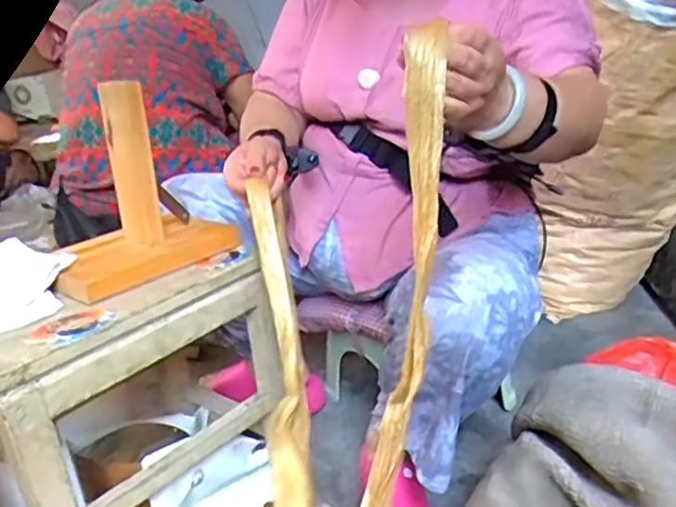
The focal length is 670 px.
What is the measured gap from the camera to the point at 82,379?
64.9 centimetres

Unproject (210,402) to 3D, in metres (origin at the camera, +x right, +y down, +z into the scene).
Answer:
(-0.194, 0.226, 1.019)

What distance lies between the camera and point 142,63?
128.0 centimetres

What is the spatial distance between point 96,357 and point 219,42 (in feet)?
3.025

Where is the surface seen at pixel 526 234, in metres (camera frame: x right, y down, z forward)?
(0.288, -0.029, 1.030)

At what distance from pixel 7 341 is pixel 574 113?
605mm

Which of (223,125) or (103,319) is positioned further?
(223,125)

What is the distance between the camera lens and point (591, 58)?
812 mm

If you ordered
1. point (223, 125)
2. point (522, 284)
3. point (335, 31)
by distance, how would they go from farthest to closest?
point (223, 125) > point (335, 31) > point (522, 284)

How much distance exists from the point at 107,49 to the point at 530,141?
3.127ft

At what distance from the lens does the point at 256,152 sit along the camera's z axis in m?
0.819

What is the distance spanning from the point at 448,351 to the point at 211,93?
35.69 inches

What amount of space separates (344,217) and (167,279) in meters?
0.309

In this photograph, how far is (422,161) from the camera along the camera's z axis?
53.1 centimetres

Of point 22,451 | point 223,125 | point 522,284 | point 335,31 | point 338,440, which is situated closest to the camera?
point 22,451

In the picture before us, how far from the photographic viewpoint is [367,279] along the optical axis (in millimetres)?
971

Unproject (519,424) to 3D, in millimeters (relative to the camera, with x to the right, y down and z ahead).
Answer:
(224, 212, 831)

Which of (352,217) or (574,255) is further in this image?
(574,255)

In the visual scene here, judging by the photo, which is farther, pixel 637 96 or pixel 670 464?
pixel 637 96

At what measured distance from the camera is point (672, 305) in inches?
56.46

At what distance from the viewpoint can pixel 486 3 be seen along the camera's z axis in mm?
819

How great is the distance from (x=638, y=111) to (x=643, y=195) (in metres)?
0.228

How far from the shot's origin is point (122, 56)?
1.306m
